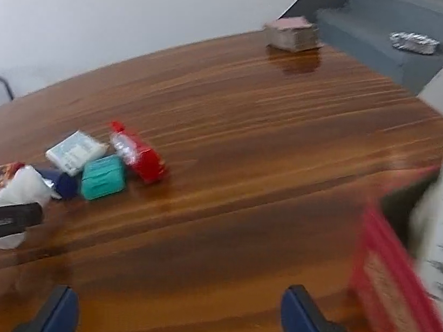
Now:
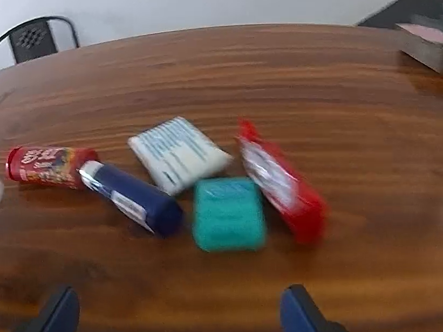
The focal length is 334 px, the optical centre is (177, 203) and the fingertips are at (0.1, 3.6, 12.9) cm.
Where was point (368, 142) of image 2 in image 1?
[212, 115]
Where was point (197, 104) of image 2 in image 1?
[96, 122]
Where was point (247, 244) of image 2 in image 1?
[112, 188]
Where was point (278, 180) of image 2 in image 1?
[128, 147]
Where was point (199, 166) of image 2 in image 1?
[86, 155]
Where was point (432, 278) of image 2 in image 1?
[246, 181]
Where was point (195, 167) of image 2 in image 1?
[84, 156]
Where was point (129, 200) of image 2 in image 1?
[43, 182]
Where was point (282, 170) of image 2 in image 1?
[130, 141]
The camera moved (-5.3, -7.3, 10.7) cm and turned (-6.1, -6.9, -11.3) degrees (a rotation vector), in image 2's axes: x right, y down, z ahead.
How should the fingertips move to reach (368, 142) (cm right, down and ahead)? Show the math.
Same point in image 1: (212, 115)
Lens distortion: too large to triangulate
Depth by eye ≈ 24.2 cm
Right of the camera ≈ 15.9 cm
Down from the camera ≈ -5.1 cm
From the fingertips = (right, down, depth) - fingertips = (15.9, -5.1, 24.2) - (0.1, 3.6, 12.9) = (15.8, -8.7, 11.3) cm
Is that point where the fingertips would close? no
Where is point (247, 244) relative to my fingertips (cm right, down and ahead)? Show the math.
Same point in image 1: (112, 188)
Lens distortion: small
Corrected for the turn = (112, 188) rotated by (6.1, 6.9, 11.3) degrees = (160, 144)
Disparity in y = 144 - 244 = -100 px
Pixels from centre = 144 - 203 = -59 px
Depth = (focal length × move down - pixels from centre × move ahead) / disparity = (334 × (-7.3) - (-59) × 10.7) / (-100) = (-2438.2 - (-631.3)) / (-100) = -1806.9 / (-100) = 18.1 cm
Right of the camera = (x - centre x) × depth / focal length = (247 - 177) × 18.1 / 334 = 3.8 cm
Down from the camera = (y - centre y) × depth / focal length = (244 - 203) × 18.1 / 334 = 2.2 cm
From the fingertips = (right, down, depth) - fingertips = (3.8, 2.2, 18.1) - (0.1, 3.6, 12.9) = (3.7, -1.4, 5.2) cm
Is that point where the fingertips would close? no
